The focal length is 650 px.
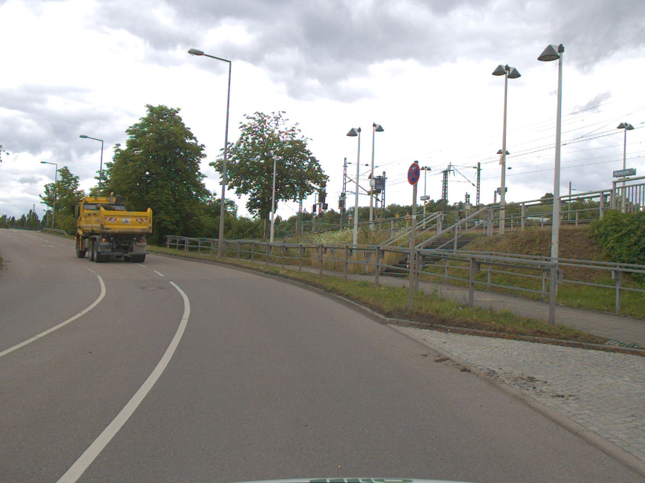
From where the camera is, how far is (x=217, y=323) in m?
12.1

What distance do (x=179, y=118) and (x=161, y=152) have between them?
426 centimetres

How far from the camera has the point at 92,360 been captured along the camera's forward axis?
27.7 ft

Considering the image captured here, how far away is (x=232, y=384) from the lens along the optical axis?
712 centimetres

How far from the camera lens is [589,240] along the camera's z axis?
728 inches

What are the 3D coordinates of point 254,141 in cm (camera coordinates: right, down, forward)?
(-443, -615, 4206)

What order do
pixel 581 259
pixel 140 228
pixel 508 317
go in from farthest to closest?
pixel 140 228 > pixel 581 259 > pixel 508 317

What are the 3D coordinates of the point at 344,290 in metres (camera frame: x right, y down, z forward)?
(0.57, 1.17, 16.47)

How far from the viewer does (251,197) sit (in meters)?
43.4

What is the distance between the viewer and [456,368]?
319 inches

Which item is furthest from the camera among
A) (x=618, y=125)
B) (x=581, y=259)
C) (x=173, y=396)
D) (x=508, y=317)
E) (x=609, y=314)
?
(x=618, y=125)

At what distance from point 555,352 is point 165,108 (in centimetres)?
5012

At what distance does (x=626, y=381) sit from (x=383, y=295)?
794 centimetres

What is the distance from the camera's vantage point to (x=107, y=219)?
104 feet

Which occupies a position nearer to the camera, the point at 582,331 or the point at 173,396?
the point at 173,396

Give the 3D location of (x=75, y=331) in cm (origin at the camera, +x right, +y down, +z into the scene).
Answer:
(-415, 145, 1095)

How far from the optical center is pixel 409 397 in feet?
21.5

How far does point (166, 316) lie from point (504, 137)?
16.0m

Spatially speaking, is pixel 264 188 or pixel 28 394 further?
pixel 264 188

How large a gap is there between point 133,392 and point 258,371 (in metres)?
1.55

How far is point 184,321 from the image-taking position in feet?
40.4

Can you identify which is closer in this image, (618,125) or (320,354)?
(320,354)

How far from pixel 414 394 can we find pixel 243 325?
5.73m
